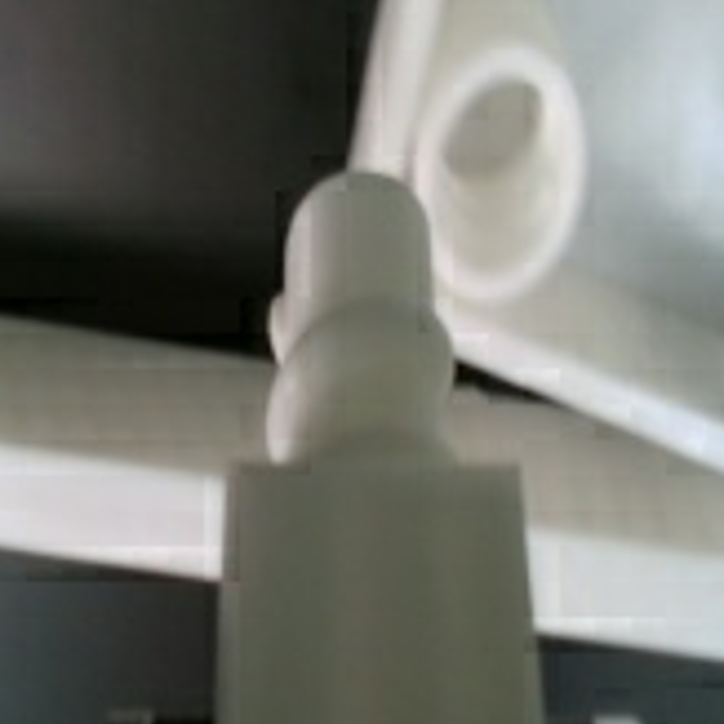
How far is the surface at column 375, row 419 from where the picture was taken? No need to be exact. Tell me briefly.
79 millimeters or so.
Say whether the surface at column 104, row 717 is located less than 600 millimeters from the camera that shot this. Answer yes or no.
yes
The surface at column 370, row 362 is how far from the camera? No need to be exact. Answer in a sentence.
The camera is 81 millimeters from the surface at column 370, row 362.
